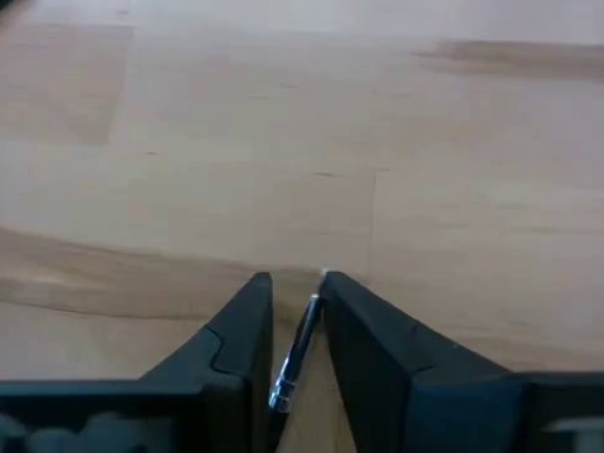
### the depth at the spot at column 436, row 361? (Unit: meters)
0.064 m

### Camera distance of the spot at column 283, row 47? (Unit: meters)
0.122 m

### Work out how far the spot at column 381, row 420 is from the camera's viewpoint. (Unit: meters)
0.072 m

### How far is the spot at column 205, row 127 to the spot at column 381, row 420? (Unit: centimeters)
8.8 cm

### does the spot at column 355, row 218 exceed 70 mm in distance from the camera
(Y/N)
Y

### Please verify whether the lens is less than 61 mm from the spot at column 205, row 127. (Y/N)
N

